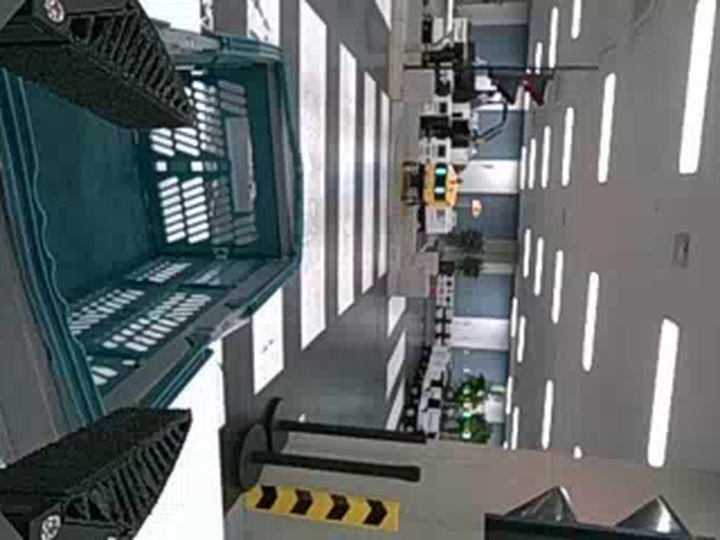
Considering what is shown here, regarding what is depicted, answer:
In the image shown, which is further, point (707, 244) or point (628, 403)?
point (628, 403)

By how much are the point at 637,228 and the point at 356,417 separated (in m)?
3.407

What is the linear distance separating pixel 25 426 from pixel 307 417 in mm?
3454

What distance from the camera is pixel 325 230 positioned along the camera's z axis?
12.039 ft

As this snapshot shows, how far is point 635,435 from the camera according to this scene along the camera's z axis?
14.430 feet

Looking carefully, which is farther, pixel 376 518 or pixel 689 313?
pixel 689 313

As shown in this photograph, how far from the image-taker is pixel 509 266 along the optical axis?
12.604 m

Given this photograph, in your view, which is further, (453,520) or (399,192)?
(399,192)

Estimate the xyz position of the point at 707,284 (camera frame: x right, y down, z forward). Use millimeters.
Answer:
(2366, 99, 3228)

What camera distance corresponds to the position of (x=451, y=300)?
13284 mm

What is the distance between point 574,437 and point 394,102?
5124 millimetres

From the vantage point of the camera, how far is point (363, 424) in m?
5.460

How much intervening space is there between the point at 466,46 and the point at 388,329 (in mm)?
5297

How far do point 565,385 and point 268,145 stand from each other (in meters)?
7.703

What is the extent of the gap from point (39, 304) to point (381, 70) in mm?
5786

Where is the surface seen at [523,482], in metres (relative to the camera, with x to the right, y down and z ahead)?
(0.890, 1.160, 2.627)

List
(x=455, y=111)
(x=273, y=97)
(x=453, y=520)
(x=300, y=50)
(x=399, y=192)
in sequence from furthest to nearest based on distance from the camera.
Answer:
1. (x=455, y=111)
2. (x=399, y=192)
3. (x=300, y=50)
4. (x=453, y=520)
5. (x=273, y=97)

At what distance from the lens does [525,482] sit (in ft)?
8.618

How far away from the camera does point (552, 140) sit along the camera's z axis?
365.39 inches

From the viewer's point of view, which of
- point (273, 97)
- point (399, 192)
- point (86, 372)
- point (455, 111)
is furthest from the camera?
point (455, 111)

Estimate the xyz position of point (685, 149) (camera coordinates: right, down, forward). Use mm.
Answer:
(2476, -920, 3611)

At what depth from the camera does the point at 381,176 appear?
5.779 m

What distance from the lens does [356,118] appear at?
4.494 metres
